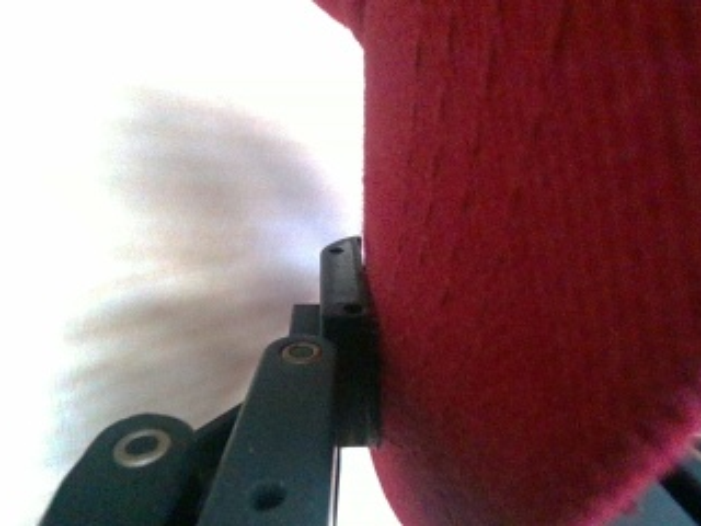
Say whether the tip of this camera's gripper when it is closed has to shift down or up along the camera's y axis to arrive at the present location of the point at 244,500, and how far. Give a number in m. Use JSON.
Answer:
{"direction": "down", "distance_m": 0.017}

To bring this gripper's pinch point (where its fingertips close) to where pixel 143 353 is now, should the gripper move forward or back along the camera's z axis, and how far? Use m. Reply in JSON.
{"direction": "forward", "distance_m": 0.024}

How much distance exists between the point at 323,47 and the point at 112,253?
20.5cm

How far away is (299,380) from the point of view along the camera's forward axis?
68mm

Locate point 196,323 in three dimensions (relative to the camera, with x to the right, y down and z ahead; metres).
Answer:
(-0.050, 0.019, 0.150)

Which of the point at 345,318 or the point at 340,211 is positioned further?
the point at 340,211

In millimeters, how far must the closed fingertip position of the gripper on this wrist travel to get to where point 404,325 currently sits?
36

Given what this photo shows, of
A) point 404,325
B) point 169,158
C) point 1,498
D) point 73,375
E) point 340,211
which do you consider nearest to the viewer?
point 404,325

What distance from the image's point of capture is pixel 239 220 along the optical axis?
7.22 inches

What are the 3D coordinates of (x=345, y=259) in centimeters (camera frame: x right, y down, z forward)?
(-0.1, -0.1, 11.1)

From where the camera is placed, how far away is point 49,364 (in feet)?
0.41

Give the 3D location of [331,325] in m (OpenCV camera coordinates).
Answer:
(-0.004, 0.011, 0.088)

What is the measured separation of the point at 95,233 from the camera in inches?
6.00

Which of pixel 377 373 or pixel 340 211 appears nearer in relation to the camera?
pixel 377 373

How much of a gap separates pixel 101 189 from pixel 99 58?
7.9 centimetres

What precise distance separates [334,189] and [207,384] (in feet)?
0.36

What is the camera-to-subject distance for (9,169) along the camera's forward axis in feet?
0.50

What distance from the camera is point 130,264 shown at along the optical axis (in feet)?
0.50

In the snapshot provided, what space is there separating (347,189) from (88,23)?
14.2 cm

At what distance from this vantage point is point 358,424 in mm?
92

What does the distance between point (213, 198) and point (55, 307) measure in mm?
71

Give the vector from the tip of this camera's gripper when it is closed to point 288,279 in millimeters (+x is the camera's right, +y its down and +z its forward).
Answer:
(-28, -1, 64)

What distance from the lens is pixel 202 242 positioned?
169mm

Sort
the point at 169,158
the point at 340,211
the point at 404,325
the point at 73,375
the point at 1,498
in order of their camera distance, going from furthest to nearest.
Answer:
the point at 340,211 > the point at 169,158 > the point at 73,375 > the point at 1,498 > the point at 404,325

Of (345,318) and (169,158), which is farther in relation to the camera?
(169,158)

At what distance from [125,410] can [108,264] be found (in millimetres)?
48

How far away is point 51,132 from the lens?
16.8 centimetres
